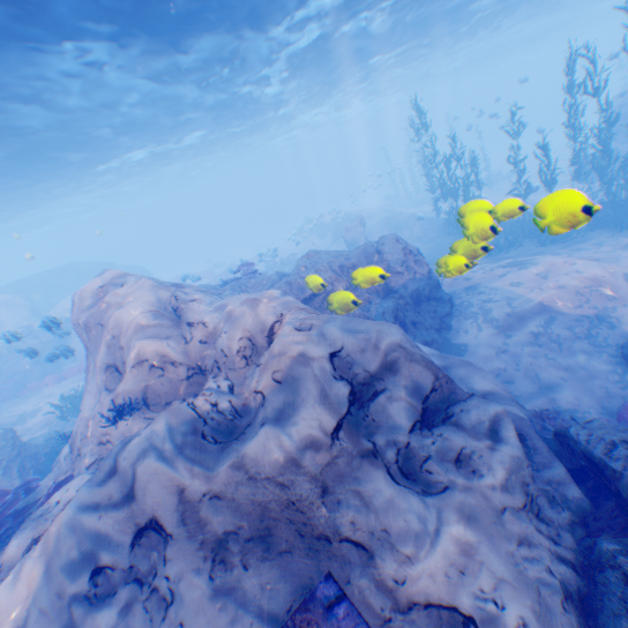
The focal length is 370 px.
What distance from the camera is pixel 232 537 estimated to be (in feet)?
16.6

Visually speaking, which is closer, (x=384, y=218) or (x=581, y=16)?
(x=384, y=218)

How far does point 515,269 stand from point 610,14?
58011 millimetres

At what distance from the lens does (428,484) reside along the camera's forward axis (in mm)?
4874

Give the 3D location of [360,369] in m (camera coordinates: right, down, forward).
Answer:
(0.70, 0.83, 5.62)

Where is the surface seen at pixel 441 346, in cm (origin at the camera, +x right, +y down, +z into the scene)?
(376, 94, 1103)

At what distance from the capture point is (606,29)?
199 feet

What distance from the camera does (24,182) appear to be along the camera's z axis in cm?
2597

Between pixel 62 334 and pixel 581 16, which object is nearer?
pixel 62 334

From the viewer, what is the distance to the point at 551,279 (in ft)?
38.8

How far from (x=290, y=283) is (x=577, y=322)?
8400mm

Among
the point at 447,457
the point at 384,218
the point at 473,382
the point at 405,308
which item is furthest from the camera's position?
the point at 384,218

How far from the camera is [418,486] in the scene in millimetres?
4845

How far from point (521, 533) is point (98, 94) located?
2080 cm

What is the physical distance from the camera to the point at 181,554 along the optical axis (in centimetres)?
485

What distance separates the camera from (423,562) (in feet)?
14.1

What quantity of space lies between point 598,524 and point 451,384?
258 cm

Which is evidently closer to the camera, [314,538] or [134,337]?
[314,538]

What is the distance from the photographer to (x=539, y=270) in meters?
12.4

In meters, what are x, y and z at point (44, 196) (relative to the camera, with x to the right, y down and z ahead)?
(-24.49, -10.71, 32.80)

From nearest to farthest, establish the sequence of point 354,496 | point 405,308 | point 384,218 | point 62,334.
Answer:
point 354,496 → point 405,308 → point 62,334 → point 384,218

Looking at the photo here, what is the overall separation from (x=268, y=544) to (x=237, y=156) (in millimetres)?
54568

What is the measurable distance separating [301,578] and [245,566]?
0.79m
